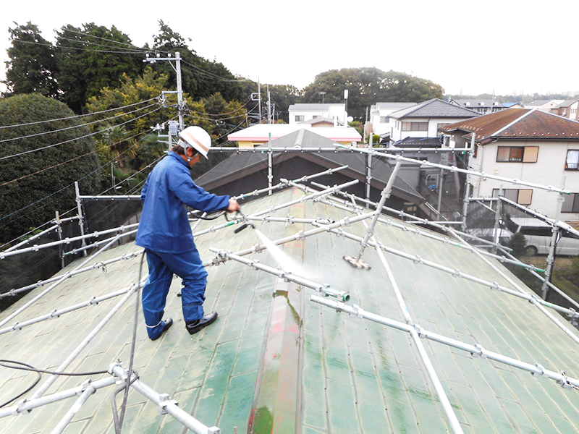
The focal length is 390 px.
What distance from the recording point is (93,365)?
10.7 ft

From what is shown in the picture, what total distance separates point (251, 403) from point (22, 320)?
15.6 ft

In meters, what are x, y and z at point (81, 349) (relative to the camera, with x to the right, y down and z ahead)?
(-1.45, 0.93, 2.70)

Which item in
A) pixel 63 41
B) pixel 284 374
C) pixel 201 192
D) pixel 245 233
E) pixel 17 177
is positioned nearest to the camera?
pixel 284 374

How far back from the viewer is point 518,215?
7.95m

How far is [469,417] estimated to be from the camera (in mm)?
2693

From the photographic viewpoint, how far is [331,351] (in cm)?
292

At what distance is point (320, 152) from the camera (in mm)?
9656

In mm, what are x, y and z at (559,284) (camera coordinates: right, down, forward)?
(5021, 1260, 7219)

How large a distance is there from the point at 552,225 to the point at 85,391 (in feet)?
22.1

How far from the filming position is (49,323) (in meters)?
4.69

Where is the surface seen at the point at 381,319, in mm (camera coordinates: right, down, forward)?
(645, 722, 2732)

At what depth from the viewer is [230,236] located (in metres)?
6.22

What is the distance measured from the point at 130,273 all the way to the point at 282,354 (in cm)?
383

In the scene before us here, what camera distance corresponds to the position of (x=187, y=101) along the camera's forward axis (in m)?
31.5

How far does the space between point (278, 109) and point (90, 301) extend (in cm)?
7625

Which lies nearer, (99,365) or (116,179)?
(99,365)

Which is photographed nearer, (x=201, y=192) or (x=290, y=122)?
(x=201, y=192)

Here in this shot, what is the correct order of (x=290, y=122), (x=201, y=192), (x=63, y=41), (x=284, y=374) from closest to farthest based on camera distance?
(x=284, y=374) → (x=201, y=192) → (x=63, y=41) → (x=290, y=122)

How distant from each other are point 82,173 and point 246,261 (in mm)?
16446

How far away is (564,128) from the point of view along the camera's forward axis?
66.8 feet

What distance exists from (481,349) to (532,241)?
24.6 ft

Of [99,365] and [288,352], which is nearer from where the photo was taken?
[288,352]
